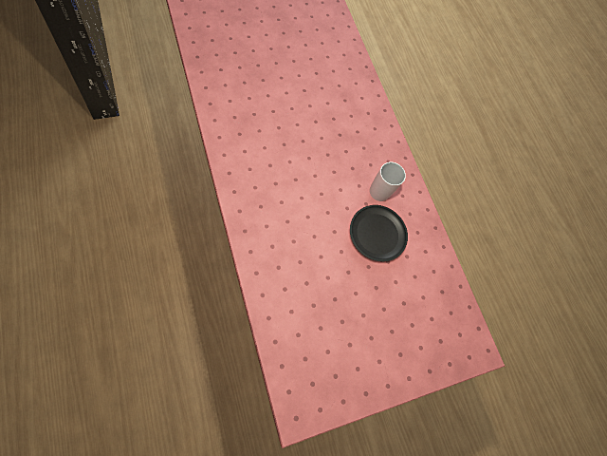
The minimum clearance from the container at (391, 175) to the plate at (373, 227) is 0.6 inches.
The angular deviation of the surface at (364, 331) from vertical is 90°.
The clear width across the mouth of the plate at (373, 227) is 5.2 inches.
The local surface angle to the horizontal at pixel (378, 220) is 0°.
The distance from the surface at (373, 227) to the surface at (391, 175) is 5.2 inches.
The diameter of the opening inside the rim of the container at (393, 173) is 2.2 inches.
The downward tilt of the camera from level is 66°.
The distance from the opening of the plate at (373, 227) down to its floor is 0.4 inches.
